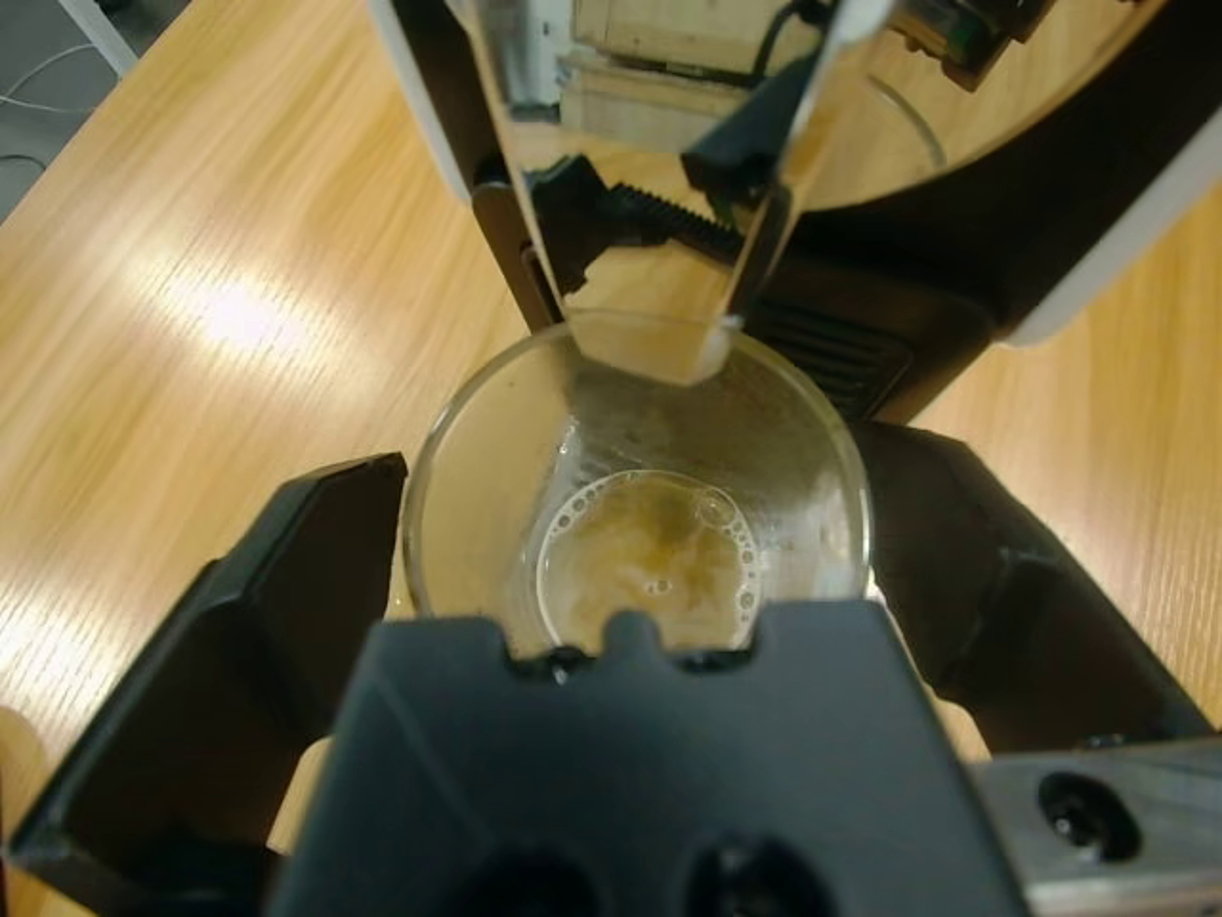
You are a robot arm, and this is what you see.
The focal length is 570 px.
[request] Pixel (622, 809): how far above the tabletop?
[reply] 0.143 metres.
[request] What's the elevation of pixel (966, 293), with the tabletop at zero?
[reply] 0.125 metres.
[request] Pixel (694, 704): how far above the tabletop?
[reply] 0.138 metres.
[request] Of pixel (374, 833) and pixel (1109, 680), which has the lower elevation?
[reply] Pixel (1109, 680).
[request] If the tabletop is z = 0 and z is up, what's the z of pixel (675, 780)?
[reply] 0.142 metres.
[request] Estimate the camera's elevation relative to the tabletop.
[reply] 0.192 metres.
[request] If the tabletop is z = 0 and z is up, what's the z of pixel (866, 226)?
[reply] 0.132 metres.
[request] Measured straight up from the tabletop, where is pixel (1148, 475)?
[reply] 0.000 metres.
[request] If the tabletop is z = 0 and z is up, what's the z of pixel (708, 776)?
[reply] 0.142 metres.
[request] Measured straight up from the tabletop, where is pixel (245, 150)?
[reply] 0.000 metres.
